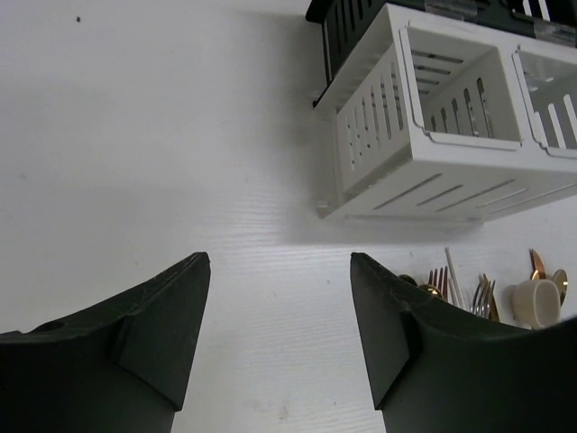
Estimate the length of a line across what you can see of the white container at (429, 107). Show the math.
Real span ≈ 17.4 cm
Edge pixels: (315, 110), (534, 116)
Apparent span = sqrt((534 - 315)^2 + (116 - 110)^2) = 219 px
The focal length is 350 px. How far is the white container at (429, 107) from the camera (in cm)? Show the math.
Depth = focal length * real span / apparent span = 350 * 17.4 / 219 = 27.8 cm
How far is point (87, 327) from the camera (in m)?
0.072
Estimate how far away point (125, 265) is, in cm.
25.4
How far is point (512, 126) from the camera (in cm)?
22.7
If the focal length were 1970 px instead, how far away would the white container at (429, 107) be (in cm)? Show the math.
Depth = focal length * real span / apparent span = 1970 * 17.4 / 219 = 156.5 cm
